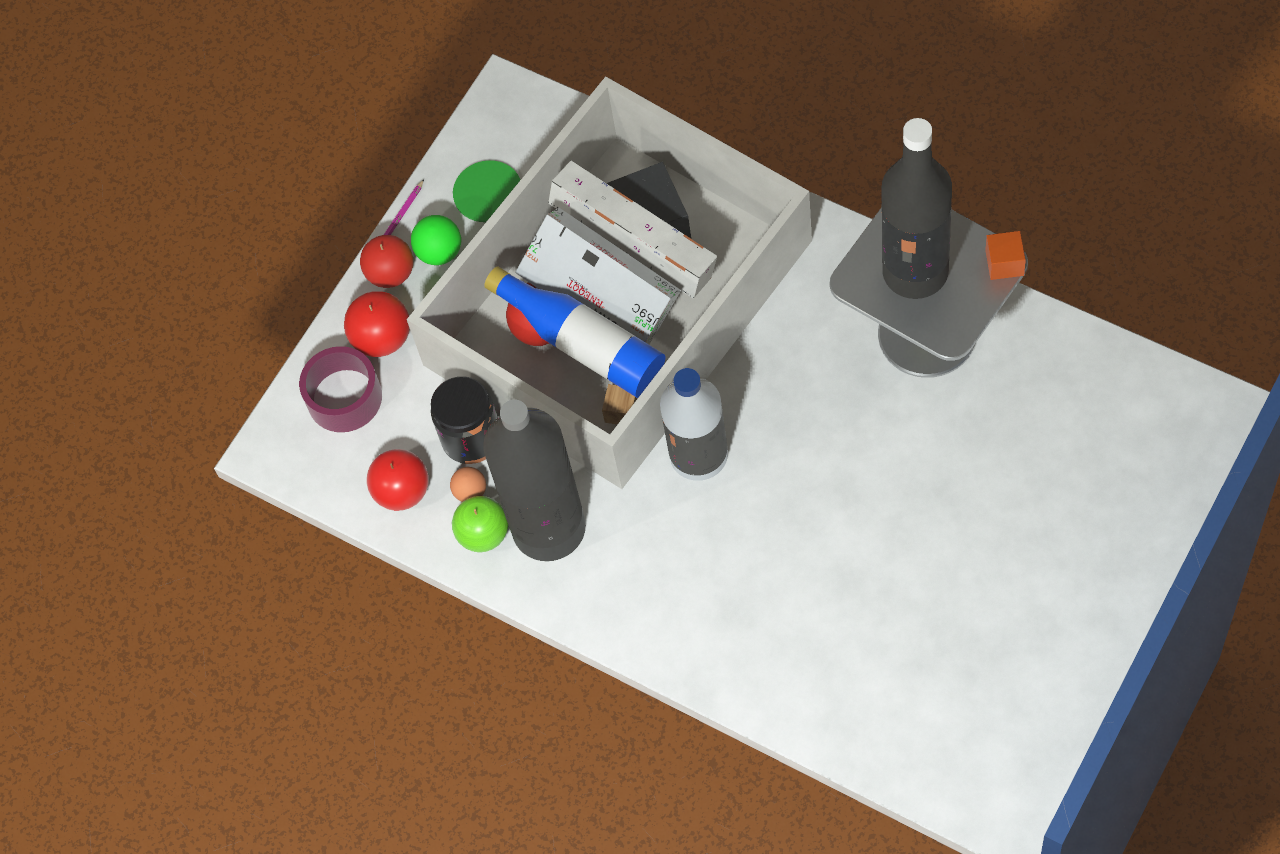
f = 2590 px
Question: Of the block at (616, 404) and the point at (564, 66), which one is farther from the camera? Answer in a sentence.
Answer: That would be the point at (564, 66).

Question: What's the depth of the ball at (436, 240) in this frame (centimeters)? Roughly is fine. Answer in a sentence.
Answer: It's 316 cm away.

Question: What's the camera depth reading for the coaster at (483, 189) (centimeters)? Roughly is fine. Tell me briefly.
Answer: Somewhere near 325 cm.

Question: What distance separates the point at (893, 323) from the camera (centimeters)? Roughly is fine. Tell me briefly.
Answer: Around 295 cm.

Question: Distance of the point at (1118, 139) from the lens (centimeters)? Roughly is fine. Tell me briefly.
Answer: About 422 cm.

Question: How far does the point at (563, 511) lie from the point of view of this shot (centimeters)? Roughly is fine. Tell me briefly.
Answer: About 293 cm.

